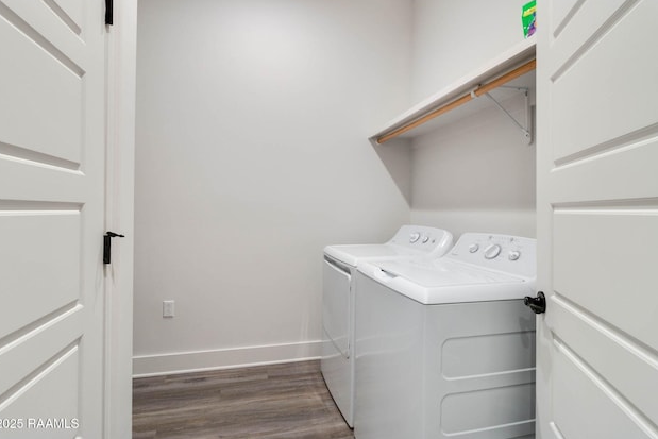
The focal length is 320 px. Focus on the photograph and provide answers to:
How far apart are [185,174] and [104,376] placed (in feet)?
4.76

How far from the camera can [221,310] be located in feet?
7.54

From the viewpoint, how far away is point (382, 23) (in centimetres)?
257

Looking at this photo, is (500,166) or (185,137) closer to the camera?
(500,166)

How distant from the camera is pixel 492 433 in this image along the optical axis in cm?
110

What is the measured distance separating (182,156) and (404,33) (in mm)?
1990

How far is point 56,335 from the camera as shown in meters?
0.79

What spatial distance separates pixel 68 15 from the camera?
2.68ft

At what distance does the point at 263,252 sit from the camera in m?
2.37

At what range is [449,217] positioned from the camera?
2177 millimetres

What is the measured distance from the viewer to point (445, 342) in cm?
105

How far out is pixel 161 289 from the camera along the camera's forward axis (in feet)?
7.17

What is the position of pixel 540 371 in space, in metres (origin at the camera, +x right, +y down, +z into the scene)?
(0.59, 0.42, 0.92)

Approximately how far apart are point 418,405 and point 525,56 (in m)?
1.25

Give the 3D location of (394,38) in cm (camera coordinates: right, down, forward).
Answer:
(53, -146, 260)

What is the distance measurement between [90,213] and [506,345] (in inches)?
55.1

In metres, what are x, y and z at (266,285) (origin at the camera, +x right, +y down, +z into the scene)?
(-0.46, 0.49, 2.38)

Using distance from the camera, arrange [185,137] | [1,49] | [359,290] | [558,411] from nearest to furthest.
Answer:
[1,49] < [558,411] < [359,290] < [185,137]

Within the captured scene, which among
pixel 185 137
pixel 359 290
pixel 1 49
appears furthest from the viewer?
pixel 185 137

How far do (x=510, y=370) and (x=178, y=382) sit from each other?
195 centimetres

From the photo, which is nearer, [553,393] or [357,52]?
[553,393]

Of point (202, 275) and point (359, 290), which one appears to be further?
point (202, 275)

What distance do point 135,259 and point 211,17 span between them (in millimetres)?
1752
